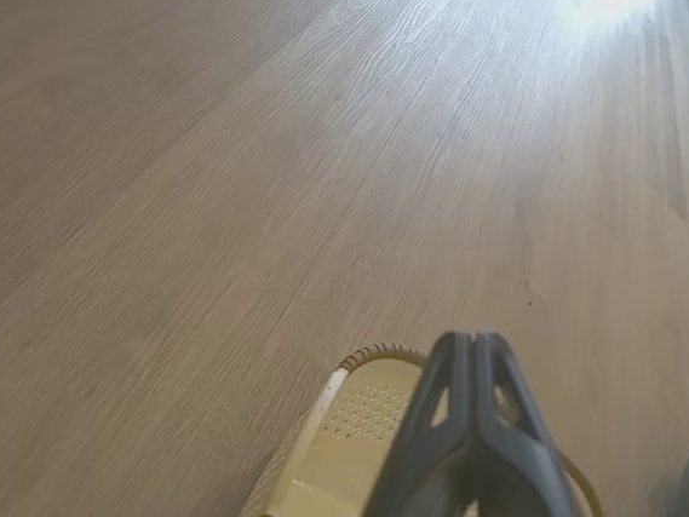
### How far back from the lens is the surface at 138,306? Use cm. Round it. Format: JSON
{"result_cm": 58}

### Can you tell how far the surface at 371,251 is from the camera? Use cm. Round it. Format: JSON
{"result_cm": 75}

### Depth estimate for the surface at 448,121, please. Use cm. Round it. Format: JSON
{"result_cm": 99}

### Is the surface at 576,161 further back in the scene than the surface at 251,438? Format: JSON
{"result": true}

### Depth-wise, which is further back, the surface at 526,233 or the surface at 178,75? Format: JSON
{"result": "surface at 526,233"}

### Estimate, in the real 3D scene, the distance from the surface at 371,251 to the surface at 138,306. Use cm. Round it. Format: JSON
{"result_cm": 28}

